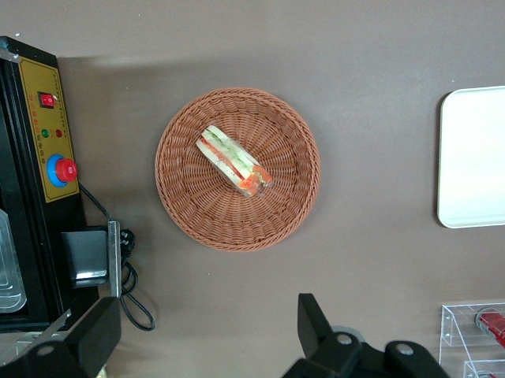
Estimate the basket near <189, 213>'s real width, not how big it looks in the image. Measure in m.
Looks like 0.29 m.
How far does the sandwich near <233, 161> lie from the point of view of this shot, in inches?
The depth is 19 in.
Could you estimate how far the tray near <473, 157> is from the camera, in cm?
Estimated at 58 cm.
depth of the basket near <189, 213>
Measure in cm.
58 cm from the camera.
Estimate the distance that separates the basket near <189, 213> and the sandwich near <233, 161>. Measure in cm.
Straight line: 16 cm.
